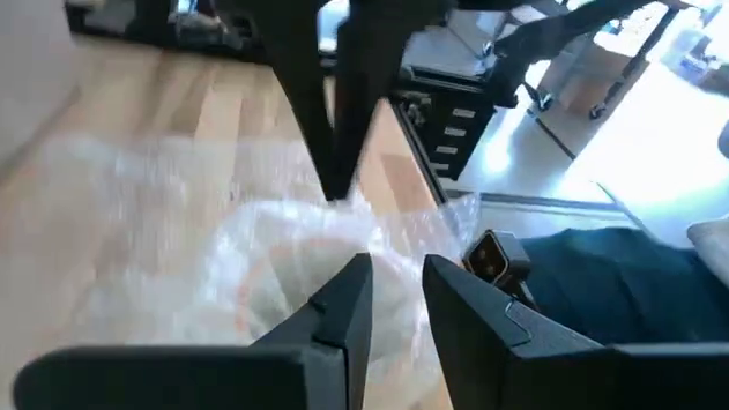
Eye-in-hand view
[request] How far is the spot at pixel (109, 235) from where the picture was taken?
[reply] 30.2 centimetres.
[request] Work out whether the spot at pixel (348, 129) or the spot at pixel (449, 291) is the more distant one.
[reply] The spot at pixel (348, 129).
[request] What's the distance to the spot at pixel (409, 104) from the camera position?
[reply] 67.4 centimetres.
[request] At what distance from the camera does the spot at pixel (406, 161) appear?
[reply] 49.4 centimetres.
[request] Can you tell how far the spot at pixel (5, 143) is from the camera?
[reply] 32.4 centimetres.
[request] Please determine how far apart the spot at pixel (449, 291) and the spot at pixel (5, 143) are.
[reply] 41.5 centimetres.
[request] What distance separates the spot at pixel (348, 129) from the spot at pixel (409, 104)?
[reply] 55.0 centimetres.
